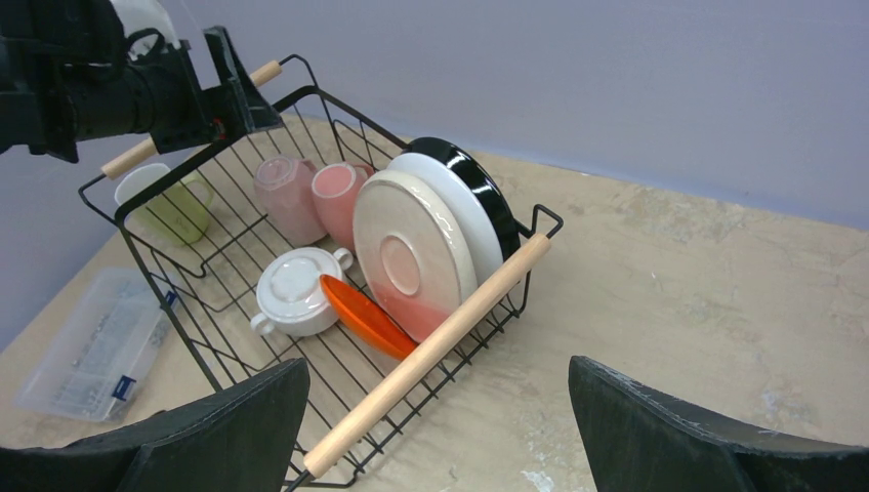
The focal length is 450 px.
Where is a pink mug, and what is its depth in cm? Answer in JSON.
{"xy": [339, 179], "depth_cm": 54.8}
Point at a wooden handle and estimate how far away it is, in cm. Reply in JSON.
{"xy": [462, 320], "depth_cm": 34.6}
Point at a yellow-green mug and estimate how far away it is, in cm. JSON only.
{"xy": [173, 215], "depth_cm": 63.5}
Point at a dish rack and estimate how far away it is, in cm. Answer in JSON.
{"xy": [209, 269], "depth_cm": 66.4}
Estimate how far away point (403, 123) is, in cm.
77.1
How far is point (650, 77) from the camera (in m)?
0.519
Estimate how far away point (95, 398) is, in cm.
54.1
